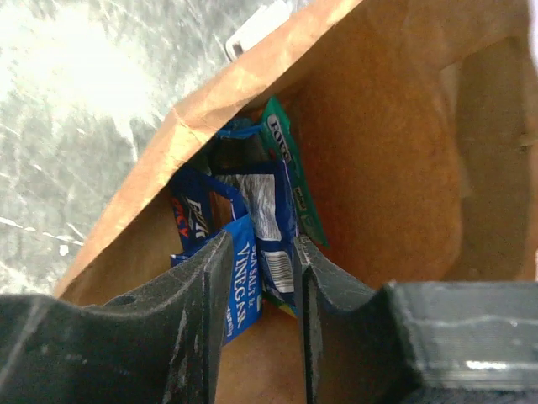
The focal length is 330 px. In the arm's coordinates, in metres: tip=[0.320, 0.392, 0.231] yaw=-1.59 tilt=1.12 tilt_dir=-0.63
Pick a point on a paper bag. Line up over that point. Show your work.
Paper bag: pixel (408, 97)
Spot straight below the gripper: (82, 208)
Offset right in the image ≈ 0.089 m
Offset up in the image ≈ 0.075 m
Image right, in the arm's axes = (cos(yaw), sin(yaw)) = (cos(-1.59), sin(-1.59)) = (-0.019, -1.000)
Image up, in the arm's axes = (-sin(yaw), cos(yaw)) = (1.000, -0.019)
Move = offset right × image right + offset up × image up = 0.089 × (-0.019, -1.000) + 0.075 × (1.000, -0.019) = (0.073, -0.090) m
New position = tip + move = (0.320, 0.392) + (0.073, -0.090) = (0.393, 0.302) m
Length of the move = √(0.073² + (-0.090)²) = 0.116 m
Lined up before moving (within 0.02 m)? 0.116 ≥ 0.02, so no
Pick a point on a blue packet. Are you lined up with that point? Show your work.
Blue packet: pixel (200, 194)
Spot straight below the gripper: (82, 208)
Offset right in the image ≈ 0.060 m
Offset up in the image ≈ 0.014 m
Image right, in the arm's axes = (cos(yaw), sin(yaw)) = (cos(-1.59), sin(-1.59)) = (-0.019, -1.000)
Image up, in the arm's axes = (-sin(yaw), cos(yaw)) = (1.000, -0.019)
Move = offset right × image right + offset up × image up = 0.060 × (-0.019, -1.000) + 0.014 × (1.000, -0.019) = (0.013, -0.060) m
New position = tip + move = (0.320, 0.392) + (0.013, -0.060) = (0.333, 0.332) m
Length of the move = √(0.013² + (-0.060)²) = 0.061 m
Lined up (within 0.02 m)? 0.061 ≥ 0.02, so no
